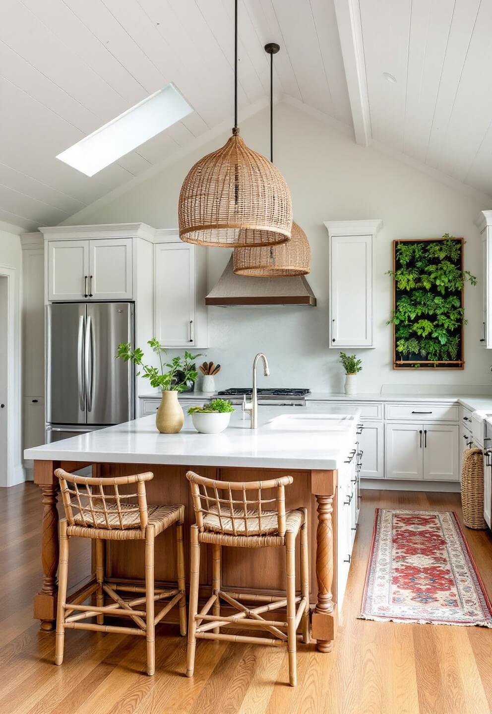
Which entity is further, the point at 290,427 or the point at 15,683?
the point at 290,427

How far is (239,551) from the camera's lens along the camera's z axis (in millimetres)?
2906

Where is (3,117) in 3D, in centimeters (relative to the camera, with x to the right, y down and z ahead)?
(-176, -175, 448)

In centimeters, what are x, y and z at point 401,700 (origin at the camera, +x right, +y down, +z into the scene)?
(57, 127, 227)

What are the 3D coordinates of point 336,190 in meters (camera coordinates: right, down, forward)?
(0.90, -1.67, 6.18)

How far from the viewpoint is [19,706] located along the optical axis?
2.23 meters

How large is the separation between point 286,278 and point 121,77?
2253 millimetres

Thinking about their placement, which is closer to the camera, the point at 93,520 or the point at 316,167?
the point at 93,520

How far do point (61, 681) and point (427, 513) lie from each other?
324cm

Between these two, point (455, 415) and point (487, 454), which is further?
point (455, 415)

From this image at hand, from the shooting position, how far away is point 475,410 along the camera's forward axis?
4539 mm

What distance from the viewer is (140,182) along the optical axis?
655cm

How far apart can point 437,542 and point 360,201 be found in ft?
11.3

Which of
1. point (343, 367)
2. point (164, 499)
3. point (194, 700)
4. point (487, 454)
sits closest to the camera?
point (194, 700)

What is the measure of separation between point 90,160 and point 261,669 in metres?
4.80

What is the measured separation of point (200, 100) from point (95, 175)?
4.03ft

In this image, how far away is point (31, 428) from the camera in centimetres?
638

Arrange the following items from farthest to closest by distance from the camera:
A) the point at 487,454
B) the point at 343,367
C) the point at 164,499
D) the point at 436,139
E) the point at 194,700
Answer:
the point at 343,367
the point at 436,139
the point at 487,454
the point at 164,499
the point at 194,700

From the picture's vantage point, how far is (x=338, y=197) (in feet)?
20.3

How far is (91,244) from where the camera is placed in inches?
232

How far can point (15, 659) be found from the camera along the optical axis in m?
2.58

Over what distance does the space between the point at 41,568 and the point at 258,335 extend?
339 centimetres

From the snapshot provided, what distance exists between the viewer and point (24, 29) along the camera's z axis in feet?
12.4
